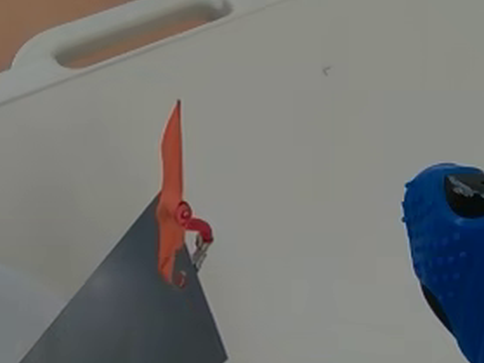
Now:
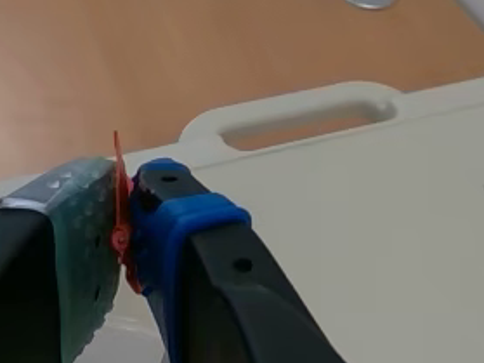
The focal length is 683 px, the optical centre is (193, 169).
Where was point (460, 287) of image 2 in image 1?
[308, 171]
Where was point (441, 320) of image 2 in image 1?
[292, 205]
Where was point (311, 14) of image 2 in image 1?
out of view
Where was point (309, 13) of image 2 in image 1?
out of view
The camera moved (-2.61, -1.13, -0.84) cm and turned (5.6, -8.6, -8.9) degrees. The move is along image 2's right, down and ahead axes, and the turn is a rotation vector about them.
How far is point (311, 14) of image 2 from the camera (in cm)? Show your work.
Match in image 1: out of view, so can't triangulate
Estimated depth ≈ 76.9 cm
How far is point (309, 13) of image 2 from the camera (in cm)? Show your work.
Match in image 1: out of view, so can't triangulate
Estimated depth ≈ 77.1 cm
